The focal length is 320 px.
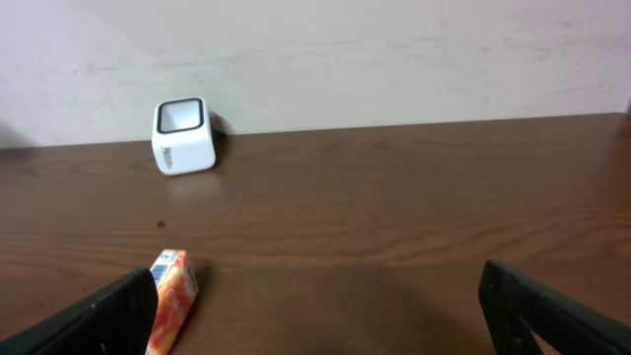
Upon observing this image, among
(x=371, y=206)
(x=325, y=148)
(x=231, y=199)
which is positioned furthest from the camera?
(x=325, y=148)

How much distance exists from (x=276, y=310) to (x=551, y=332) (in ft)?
0.769

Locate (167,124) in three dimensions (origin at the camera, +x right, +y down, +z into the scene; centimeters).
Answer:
(-22.5, -7.9, 49.2)

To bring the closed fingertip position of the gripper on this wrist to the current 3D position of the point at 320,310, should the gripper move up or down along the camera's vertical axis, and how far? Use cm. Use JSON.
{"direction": "down", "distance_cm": 7.9}

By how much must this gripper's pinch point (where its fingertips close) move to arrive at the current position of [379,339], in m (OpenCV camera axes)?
(0.051, 0.091, 0.150)

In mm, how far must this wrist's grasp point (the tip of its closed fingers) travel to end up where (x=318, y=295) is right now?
202

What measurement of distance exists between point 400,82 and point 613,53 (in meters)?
0.337

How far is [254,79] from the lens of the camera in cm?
55.1

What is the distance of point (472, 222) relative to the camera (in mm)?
349

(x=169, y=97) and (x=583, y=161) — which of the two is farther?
(x=169, y=97)

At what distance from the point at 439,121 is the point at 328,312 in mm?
436

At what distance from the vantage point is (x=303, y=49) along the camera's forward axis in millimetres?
522

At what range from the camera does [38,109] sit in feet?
1.952

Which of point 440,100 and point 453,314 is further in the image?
point 440,100

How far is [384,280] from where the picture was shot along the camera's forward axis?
29.1 centimetres

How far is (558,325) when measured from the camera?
69 millimetres

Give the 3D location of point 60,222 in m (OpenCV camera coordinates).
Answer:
(-0.329, 0.060, 0.414)

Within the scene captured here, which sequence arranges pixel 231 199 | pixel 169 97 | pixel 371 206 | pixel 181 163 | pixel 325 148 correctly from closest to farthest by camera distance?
pixel 371 206
pixel 231 199
pixel 181 163
pixel 325 148
pixel 169 97

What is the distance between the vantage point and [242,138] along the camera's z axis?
1.938 feet

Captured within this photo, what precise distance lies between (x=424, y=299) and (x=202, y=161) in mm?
360

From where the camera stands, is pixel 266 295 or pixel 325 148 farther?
pixel 325 148

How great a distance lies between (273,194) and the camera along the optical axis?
1.399 ft

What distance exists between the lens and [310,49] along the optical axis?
52.2cm

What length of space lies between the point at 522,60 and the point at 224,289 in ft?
1.850

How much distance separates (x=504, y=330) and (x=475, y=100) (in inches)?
21.81

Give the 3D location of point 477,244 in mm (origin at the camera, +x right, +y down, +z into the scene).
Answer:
(166, 68, 321)

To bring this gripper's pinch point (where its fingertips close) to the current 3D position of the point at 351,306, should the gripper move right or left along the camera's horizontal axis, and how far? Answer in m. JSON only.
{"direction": "right", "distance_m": 0.033}
